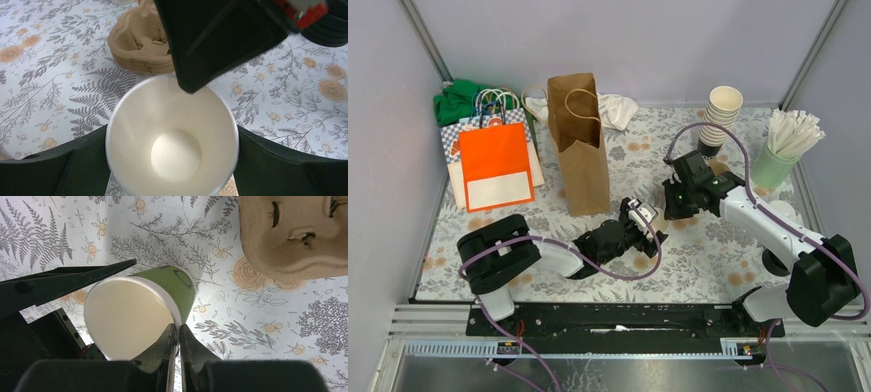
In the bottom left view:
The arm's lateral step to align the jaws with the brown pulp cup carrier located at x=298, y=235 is 4.4 inches to the right.
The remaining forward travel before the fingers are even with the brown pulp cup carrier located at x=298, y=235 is 3.1 inches.
